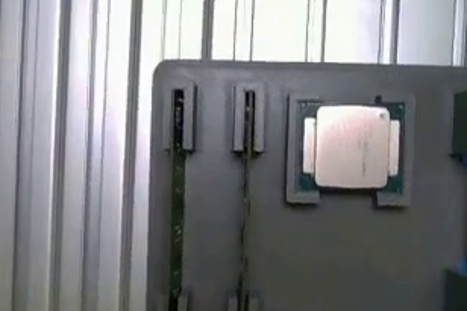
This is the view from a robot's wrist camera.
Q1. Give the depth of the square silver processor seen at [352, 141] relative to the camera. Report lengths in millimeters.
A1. Around 305 mm.

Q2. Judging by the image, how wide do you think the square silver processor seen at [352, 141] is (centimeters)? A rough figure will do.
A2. About 4 cm, judging by the image.

